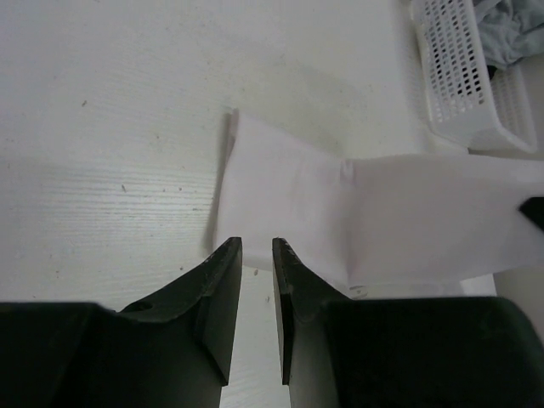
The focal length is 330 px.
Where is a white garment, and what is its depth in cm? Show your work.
Position in the image: (414, 218)
Edges: (372, 284), (393, 157)
Apparent size = sqrt((393 - 372)**2 + (284 - 157)**2) = 129 px
Actual size ~ 13.0 cm
Distance from the camera = focal length * actual size / apparent size = 330 * 13.0 / 129 = 33.3 cm
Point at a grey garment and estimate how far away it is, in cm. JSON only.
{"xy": [511, 25], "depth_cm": 59.9}
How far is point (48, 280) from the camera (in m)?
0.199
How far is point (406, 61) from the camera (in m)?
0.568
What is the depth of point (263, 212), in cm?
31.2
